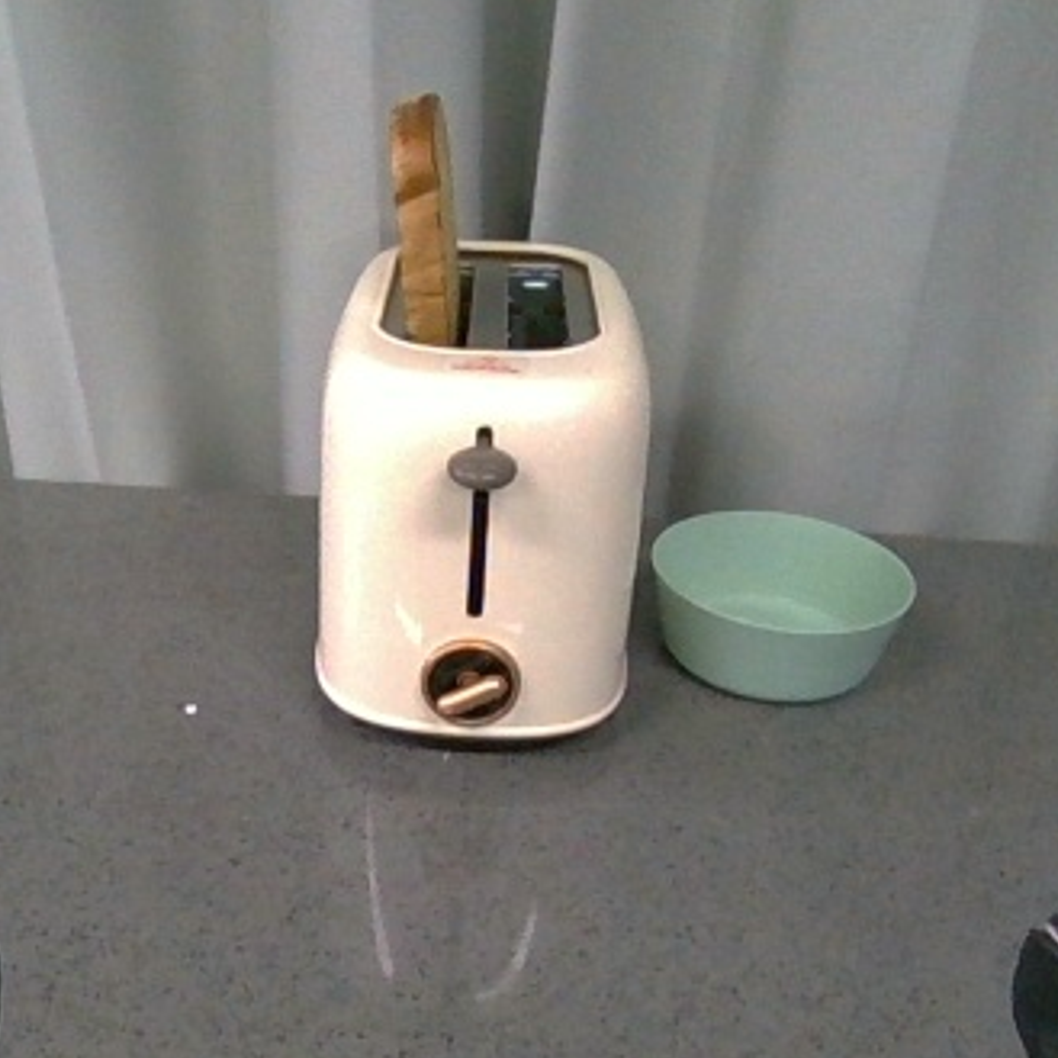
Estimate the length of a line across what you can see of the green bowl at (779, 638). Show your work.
Physical span ≈ 11.4 cm
Edges: (660, 606), (908, 606)
Apparent span = 908 - 660 = 248 px
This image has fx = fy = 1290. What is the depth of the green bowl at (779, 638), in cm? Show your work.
Depth = focal length × physical span / apparent span = 1290 × 11.4 / 248 = 59.3 cm
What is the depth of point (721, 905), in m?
0.468
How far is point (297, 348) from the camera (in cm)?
72.0
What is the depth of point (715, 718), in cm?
57.4
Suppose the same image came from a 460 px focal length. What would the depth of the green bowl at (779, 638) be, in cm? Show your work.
Depth = focal length × physical span / apparent span = 460 × 11.4 / 248 = 21.1 cm
